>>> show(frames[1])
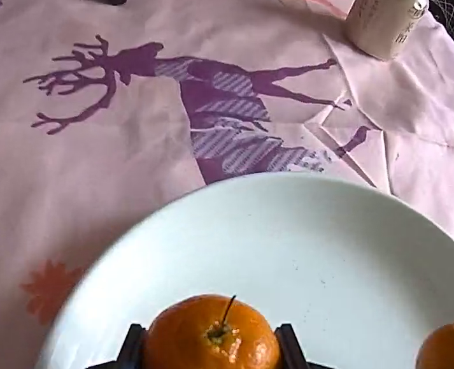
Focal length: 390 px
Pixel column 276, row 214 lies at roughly 19 cm from the camera.
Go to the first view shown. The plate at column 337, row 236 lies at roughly 20 cm from the camera.
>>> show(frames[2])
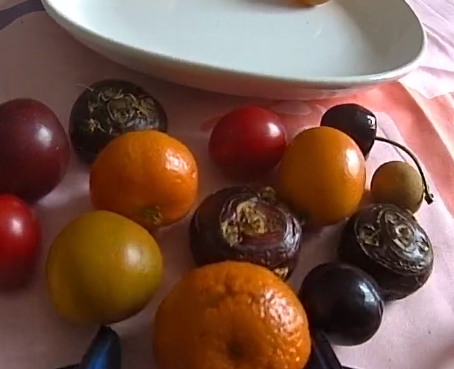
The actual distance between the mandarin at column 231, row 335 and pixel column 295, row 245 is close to 5 cm.
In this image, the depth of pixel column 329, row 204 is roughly 14 cm.
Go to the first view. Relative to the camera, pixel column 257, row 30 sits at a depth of 33 cm.
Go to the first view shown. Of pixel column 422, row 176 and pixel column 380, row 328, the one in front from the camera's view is pixel column 380, row 328.
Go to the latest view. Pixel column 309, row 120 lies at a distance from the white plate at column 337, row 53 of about 7 cm.
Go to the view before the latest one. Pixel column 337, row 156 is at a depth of 25 cm.
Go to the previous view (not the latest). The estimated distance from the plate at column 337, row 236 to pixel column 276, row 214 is 4 cm.
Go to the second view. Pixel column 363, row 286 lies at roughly 12 cm from the camera.
